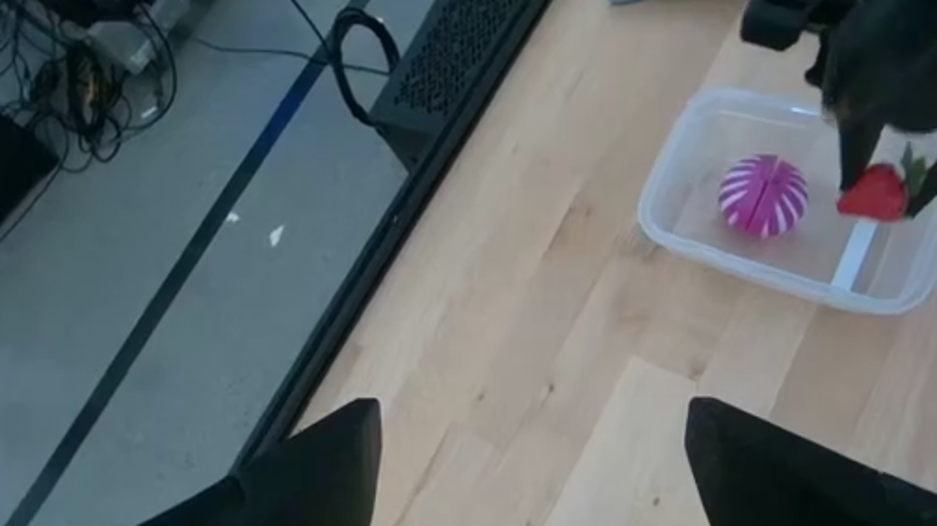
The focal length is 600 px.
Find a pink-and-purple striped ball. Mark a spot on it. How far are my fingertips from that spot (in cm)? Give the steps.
Where the fingertips would meet: pixel (540, 430), depth: about 11.0 cm
Pink-and-purple striped ball: pixel (763, 188), depth: about 38.5 cm
Forward = object depth - fingertip depth = 38.5 - 11.0 = 27.5 cm
Right of the fingertips: about 16.9 cm
Down from the fingertips: about -10.7 cm
Straight-line distance = sqrt(forward^2 + right^2 + down^2) = sqrt(27.5^2 + 16.9^2 + (-10.7)^2) = 34.0 cm
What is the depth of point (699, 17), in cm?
49.1
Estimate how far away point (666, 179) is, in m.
0.408
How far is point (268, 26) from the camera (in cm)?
199.5
